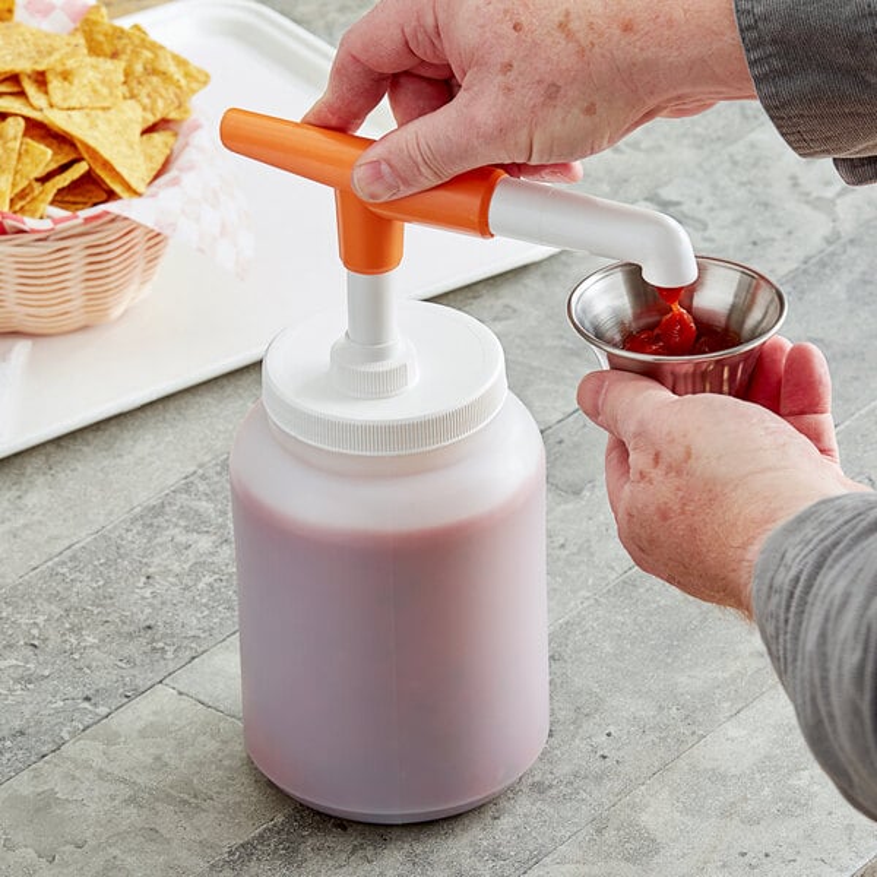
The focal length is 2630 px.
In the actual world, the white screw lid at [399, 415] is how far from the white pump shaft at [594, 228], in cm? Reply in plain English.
The distance from the white screw lid at [399, 415] to the white pump shaft at [594, 228] is 10.5 cm.

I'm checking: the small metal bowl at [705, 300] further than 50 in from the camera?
No.

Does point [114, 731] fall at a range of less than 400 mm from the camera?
No.

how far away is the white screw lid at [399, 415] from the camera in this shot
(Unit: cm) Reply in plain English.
The distance between the lens and the white screw lid at [399, 415] is 95.9 cm.

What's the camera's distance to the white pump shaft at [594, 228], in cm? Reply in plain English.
In camera coordinates, the white pump shaft at [594, 228] has a depth of 91.1 cm.

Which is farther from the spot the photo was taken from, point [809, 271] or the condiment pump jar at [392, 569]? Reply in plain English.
Between point [809, 271] and the condiment pump jar at [392, 569], the one lying at greater depth is point [809, 271].

